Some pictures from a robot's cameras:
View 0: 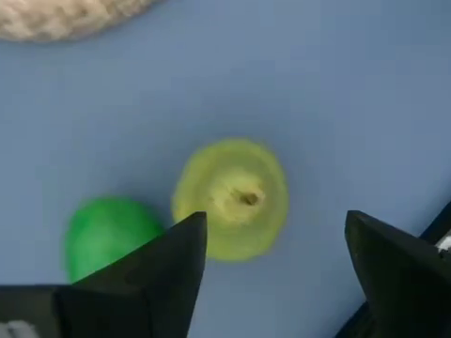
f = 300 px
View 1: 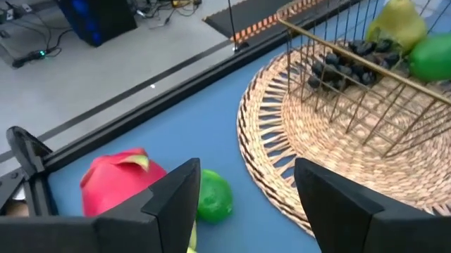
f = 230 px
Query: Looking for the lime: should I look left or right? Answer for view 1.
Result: right
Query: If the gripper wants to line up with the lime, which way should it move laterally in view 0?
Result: left
